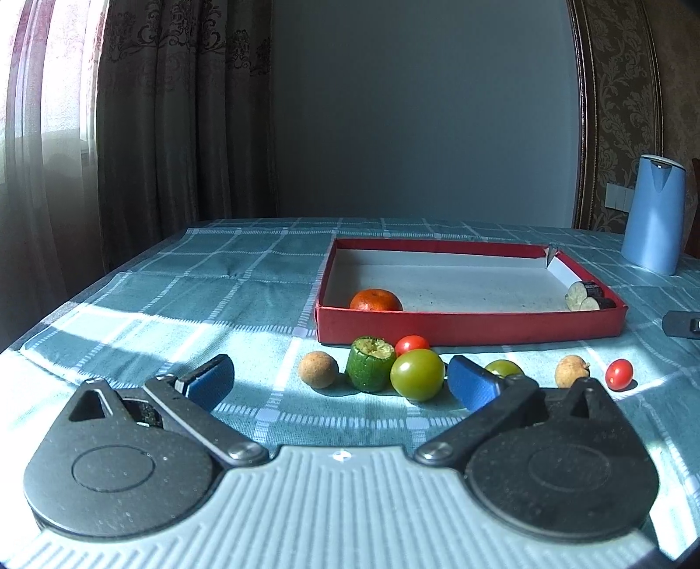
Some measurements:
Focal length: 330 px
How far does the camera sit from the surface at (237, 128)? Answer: Approx. 111.4cm
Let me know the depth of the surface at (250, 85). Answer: Approx. 112.6cm
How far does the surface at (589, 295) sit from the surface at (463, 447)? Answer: Approx. 33.0cm
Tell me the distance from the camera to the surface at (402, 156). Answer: Approx. 120.0cm
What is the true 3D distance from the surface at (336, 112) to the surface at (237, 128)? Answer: Approx. 39.9cm
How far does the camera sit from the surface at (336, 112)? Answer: Approx. 120.6cm
